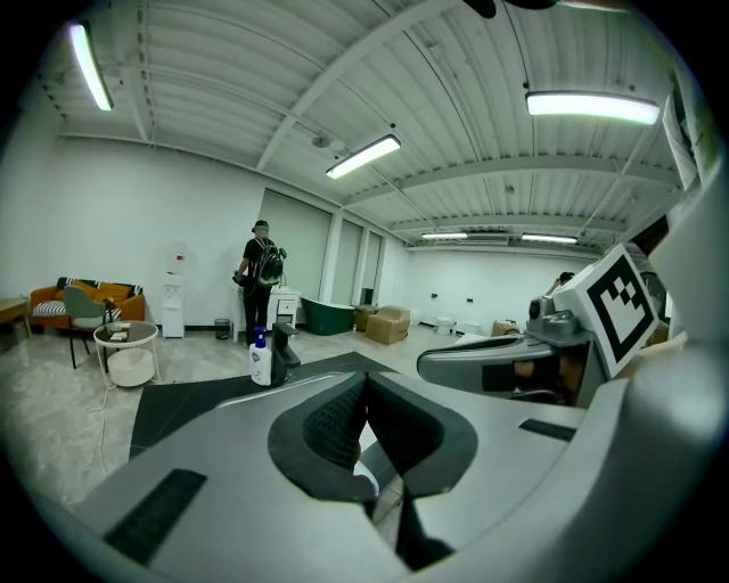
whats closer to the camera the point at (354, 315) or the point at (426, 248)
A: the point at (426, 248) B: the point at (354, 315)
B
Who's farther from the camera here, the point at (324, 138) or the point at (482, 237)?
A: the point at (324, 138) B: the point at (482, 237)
B
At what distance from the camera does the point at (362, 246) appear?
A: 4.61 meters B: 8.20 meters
A
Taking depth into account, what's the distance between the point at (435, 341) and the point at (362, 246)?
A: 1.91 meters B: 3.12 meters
B
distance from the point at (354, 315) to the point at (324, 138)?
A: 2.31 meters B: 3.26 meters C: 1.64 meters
B
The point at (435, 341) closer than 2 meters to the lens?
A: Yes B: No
B
